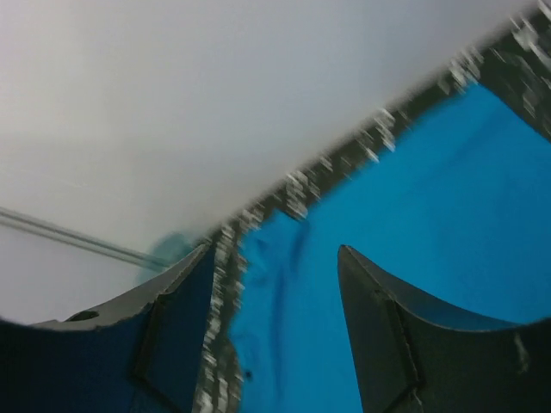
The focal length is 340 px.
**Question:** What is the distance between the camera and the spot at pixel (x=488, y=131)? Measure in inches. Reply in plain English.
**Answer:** It's roughly 17.1 inches from the lens.

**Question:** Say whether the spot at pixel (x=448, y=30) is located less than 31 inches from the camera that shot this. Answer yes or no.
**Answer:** yes

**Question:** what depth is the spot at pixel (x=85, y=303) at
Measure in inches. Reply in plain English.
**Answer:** Somewhere near 33.3 inches.

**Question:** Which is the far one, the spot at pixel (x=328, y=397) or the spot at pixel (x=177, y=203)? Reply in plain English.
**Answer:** The spot at pixel (x=177, y=203) is further away.

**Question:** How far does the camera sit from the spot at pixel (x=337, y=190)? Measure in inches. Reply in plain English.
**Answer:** Roughly 23.8 inches from the viewpoint.

